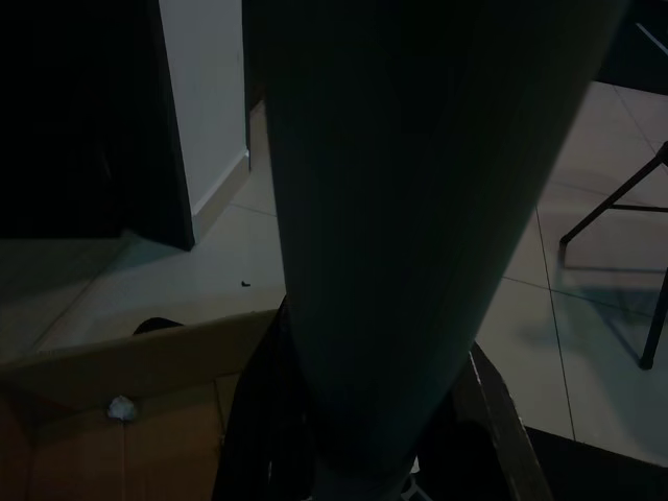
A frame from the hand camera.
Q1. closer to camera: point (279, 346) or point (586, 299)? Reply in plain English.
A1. Point (279, 346) is closest.

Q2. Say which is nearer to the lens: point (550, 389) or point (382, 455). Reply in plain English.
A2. Closer: point (382, 455)

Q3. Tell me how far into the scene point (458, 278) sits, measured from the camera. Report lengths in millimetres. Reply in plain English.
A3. Roughly 55mm.

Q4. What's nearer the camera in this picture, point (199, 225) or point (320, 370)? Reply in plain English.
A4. Point (320, 370) is closest.

